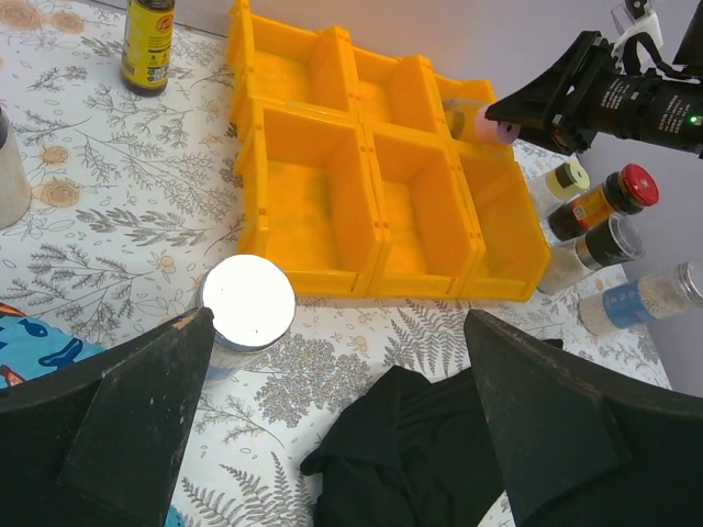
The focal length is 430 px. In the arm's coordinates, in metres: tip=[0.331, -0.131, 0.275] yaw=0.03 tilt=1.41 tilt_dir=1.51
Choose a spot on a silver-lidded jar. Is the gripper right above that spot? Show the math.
Silver-lidded jar: at (249, 295)
Going straight down, the gripper lands at: (194, 423)
Error right in the picture ≈ -0.007 m, after correcting for the viewing angle (in raw pixels, the point is right of the landing spot)
Error up in the picture ≈ 0.049 m
Picture right, in the arm's axes = (cos(yaw), sin(yaw)) = (cos(0.03), sin(0.03)) = (1.000, 0.030)
Picture up, in the arm's axes = (-sin(yaw), cos(yaw)) = (-0.030, 1.000)
Move = error right × picture right + error up × picture up = -0.007 × (1.000, 0.030) + 0.049 × (-0.030, 1.000) = (-0.008, 0.049) m
Goal = tip + move = (0.331, -0.131) + (-0.008, 0.049) = (0.323, -0.082) m
Distance to move = √((-0.008)² + 0.049²) = 0.050 m
Lined up (within 0.02 m)? 0.050 ≥ 0.02, so no
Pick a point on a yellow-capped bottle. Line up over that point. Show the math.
Yellow-capped bottle: at (149, 17)
Going straight down, the gripper lands at: (194, 423)
Error right in the picture ≈ -0.111 m
Error up in the picture ≈ 0.309 m
Picture right, in the arm's axes = (cos(yaw), sin(yaw)) = (cos(0.03), sin(0.03)) = (1.000, 0.030)
Picture up, in the arm's axes = (-sin(yaw), cos(yaw)) = (-0.030, 1.000)
Move = error right × picture right + error up × picture up = -0.111 × (1.000, 0.030) + 0.309 × (-0.030, 1.000) = (-0.120, 0.306) m
Goal = tip + move = (0.331, -0.131) + (-0.120, 0.306) = (0.211, 0.175) m
Distance to move = √((-0.120)² + 0.306²) = 0.329 m
Lined up before the move (within 0.02 m)? 0.329 ≥ 0.02, so no
